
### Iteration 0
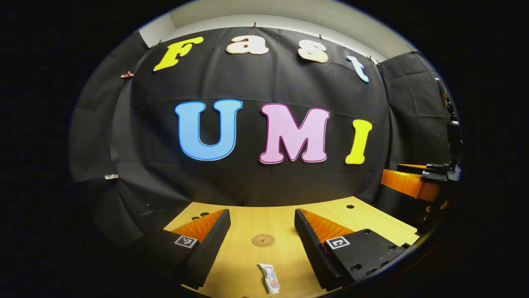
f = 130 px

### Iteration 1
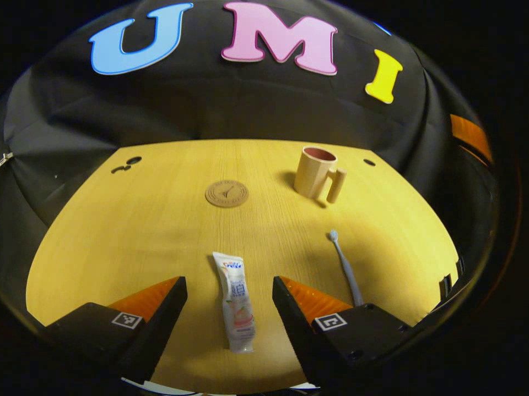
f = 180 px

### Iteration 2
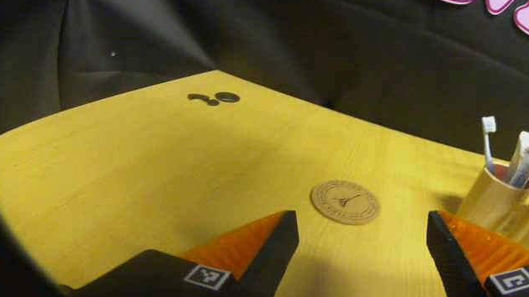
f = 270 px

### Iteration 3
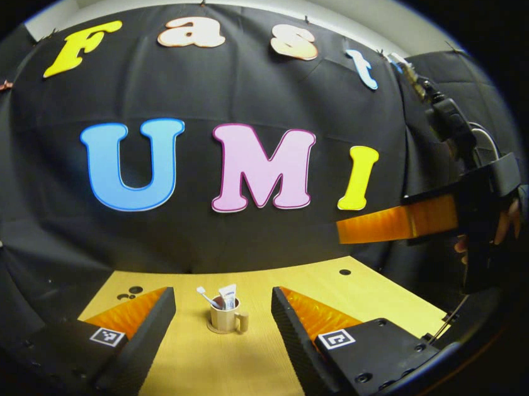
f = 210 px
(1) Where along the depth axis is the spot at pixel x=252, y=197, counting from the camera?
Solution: roughly 663 mm
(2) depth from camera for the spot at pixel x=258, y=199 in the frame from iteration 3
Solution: roughly 667 mm
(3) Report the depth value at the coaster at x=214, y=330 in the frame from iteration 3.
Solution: roughly 424 mm
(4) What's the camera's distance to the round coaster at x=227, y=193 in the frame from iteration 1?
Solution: roughly 365 mm
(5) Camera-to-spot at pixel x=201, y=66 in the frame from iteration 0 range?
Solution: roughly 512 mm
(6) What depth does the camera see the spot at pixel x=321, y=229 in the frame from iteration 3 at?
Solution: roughly 799 mm
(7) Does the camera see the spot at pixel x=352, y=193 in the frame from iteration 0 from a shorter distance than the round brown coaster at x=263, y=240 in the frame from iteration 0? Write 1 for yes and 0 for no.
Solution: 0
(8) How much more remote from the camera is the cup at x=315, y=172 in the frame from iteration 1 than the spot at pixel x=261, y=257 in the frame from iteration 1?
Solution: roughly 89 mm
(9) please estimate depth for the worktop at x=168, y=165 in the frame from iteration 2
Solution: roughly 334 mm
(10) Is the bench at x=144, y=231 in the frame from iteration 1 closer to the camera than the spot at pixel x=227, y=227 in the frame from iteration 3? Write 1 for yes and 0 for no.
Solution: 1
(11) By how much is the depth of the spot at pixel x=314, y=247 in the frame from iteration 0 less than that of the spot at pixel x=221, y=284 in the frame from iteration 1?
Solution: 130 mm
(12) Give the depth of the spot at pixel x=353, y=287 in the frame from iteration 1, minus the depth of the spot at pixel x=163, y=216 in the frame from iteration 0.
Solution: -309 mm
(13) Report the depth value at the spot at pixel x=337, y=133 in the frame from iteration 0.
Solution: roughly 635 mm
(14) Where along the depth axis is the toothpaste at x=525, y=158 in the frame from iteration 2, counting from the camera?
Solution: roughly 185 mm
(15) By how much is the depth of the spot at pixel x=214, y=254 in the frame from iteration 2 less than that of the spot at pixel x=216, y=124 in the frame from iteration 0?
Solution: 445 mm
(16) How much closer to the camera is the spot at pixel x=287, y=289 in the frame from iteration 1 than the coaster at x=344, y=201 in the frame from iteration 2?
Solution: 199 mm
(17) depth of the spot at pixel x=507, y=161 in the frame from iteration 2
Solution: roughly 431 mm
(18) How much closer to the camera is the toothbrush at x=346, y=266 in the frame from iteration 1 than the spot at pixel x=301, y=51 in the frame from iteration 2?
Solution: 265 mm
